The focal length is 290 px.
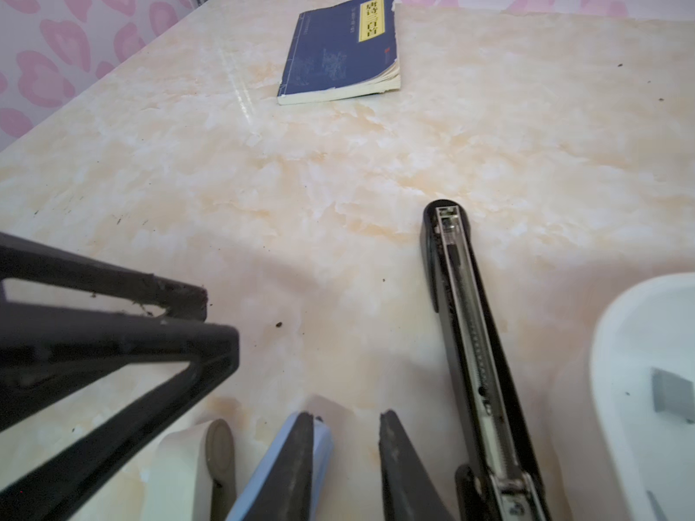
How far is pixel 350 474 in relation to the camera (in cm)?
14.5

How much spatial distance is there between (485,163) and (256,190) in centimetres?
19.2

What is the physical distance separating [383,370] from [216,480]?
97 millimetres

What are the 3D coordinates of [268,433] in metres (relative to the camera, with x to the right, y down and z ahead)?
(-0.043, 0.089, 0.159)

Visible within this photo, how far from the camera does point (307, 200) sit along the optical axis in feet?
0.786

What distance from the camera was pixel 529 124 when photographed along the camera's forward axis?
0.256 m

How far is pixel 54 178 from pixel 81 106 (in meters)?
0.129

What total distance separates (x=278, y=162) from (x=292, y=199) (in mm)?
48

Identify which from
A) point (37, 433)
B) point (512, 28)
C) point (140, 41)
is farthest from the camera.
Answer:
point (140, 41)

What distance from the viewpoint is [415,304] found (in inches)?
7.29

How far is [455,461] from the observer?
143 millimetres

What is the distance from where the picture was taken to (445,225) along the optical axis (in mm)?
176

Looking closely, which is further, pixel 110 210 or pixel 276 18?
pixel 276 18

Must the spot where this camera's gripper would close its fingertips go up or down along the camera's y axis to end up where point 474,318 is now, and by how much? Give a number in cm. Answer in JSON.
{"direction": "up", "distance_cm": 2.3}

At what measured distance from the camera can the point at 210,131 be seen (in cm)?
30.3

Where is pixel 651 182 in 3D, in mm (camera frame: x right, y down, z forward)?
(220, -53, 212)

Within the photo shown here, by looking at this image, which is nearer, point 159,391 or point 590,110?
point 159,391

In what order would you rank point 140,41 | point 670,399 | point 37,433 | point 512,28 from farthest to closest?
point 140,41 > point 512,28 > point 37,433 > point 670,399

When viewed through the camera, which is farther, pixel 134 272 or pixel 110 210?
pixel 110 210

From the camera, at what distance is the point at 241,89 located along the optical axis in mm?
338

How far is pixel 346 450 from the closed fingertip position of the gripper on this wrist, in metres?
0.070

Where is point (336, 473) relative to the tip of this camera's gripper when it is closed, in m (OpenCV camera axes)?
(-0.003, 0.050, 0.052)

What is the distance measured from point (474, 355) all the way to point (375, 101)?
0.824ft

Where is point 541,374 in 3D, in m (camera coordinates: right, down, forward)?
(0.103, 0.057, 0.156)

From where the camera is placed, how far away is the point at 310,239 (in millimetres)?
220

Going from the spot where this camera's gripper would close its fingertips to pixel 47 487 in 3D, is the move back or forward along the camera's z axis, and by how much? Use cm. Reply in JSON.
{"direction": "back", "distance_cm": 2.8}

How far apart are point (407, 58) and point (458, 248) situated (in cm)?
26.3
